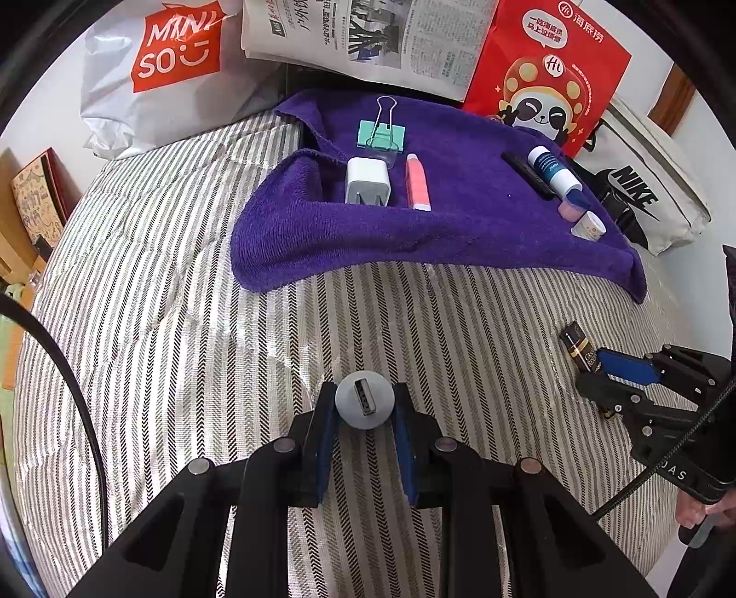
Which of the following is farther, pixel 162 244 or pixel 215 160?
pixel 215 160

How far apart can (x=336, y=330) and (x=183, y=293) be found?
0.301 ft

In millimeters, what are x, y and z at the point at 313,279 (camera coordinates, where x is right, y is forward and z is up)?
(-28, 154, 22)

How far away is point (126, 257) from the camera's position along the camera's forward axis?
142mm

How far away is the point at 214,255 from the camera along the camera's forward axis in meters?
0.152

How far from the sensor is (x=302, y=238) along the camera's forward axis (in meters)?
0.131

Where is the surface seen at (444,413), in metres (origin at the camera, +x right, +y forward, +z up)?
(0.040, 0.131, -0.047)

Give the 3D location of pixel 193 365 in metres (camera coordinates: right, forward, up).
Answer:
(-0.084, 0.121, -0.023)

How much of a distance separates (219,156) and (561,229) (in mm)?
338

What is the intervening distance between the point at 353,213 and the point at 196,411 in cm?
12.2

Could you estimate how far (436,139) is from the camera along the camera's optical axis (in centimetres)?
25.3

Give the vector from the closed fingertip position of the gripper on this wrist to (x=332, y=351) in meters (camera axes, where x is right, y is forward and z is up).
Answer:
(-0.015, 0.006, 0.019)

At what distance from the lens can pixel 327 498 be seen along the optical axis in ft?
0.344

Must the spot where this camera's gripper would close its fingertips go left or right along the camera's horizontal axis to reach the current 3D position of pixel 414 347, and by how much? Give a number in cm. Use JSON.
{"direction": "right", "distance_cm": 2.7}

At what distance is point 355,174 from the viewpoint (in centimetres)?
15.9

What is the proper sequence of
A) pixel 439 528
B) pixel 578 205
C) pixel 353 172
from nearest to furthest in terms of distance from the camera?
pixel 439 528
pixel 353 172
pixel 578 205

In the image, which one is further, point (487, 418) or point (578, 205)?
point (578, 205)

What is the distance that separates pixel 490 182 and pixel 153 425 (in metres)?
0.316

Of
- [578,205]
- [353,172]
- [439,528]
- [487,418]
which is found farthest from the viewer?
[578,205]

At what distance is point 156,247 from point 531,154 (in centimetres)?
40.2

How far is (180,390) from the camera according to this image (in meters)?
0.113

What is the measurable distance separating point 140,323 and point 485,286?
213 millimetres

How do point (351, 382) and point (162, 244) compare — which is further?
point (162, 244)

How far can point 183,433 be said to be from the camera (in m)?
0.105

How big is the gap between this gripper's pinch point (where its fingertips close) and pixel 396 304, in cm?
5.2

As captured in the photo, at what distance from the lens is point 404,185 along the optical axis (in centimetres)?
20.1

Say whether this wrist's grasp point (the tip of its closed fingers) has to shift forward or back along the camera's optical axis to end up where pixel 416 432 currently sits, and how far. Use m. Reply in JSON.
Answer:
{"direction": "back", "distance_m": 0.044}
